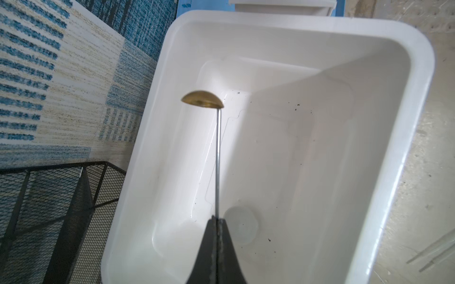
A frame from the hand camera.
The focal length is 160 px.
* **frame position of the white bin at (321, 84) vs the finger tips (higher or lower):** Higher.
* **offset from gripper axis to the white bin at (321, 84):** 0.134 metres right and 0.053 metres up.
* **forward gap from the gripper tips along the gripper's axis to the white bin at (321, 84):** 0.146 metres.
